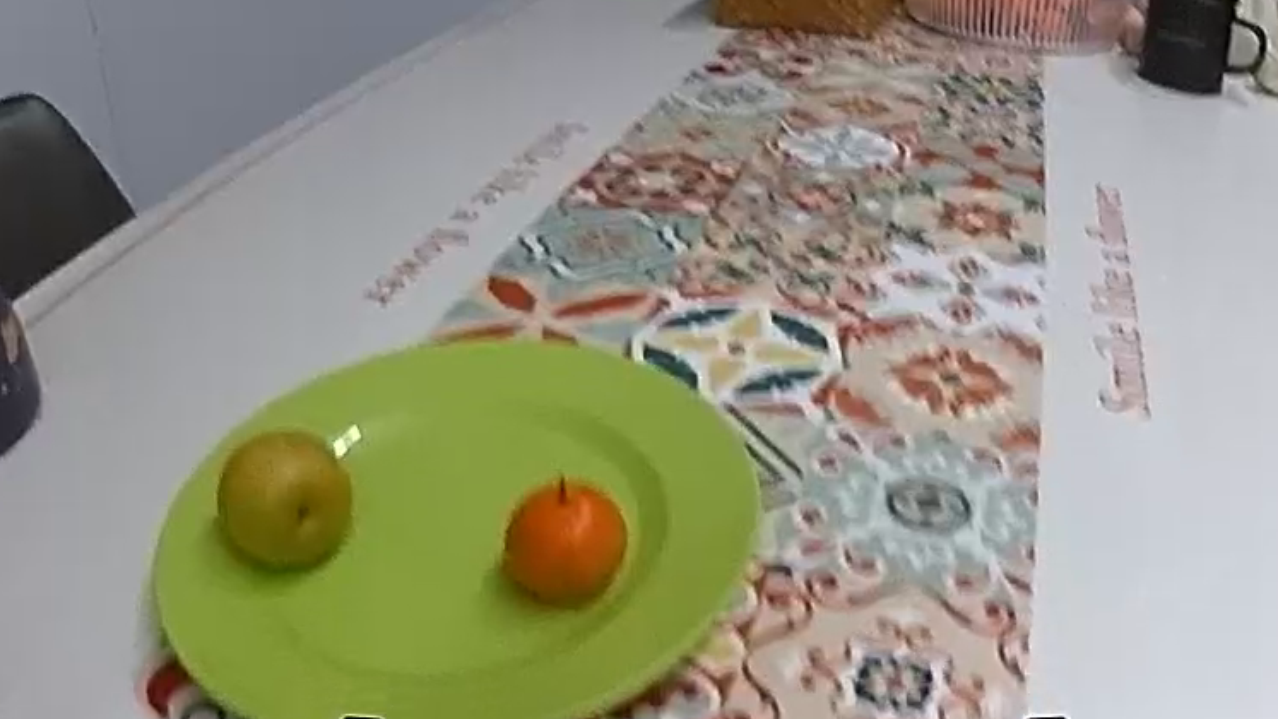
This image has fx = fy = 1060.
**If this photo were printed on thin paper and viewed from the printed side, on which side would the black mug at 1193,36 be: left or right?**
Right.

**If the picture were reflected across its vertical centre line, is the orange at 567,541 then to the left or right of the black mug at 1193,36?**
Right.

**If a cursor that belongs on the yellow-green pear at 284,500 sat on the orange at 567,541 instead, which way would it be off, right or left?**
Right.

